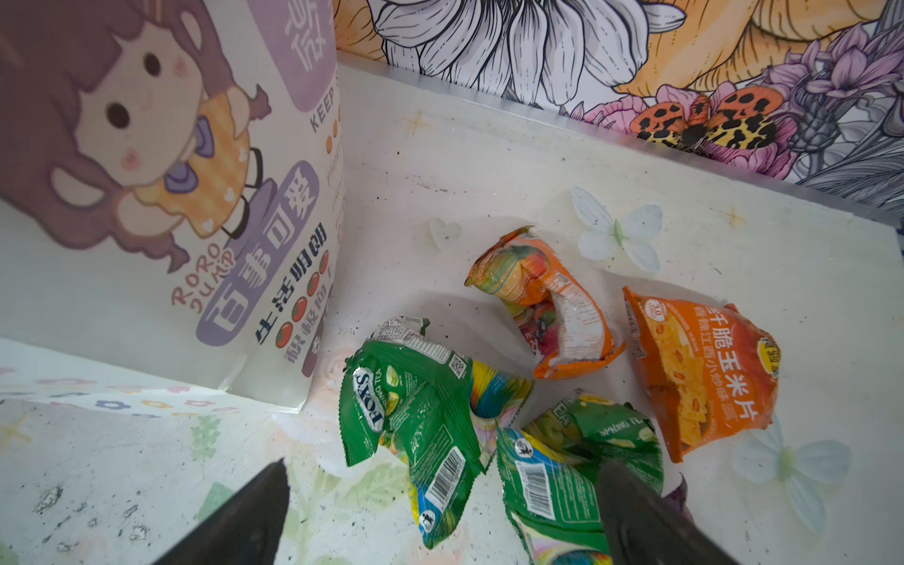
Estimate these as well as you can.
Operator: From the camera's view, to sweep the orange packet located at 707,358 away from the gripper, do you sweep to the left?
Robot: no
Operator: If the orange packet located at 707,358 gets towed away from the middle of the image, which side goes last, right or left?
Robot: left
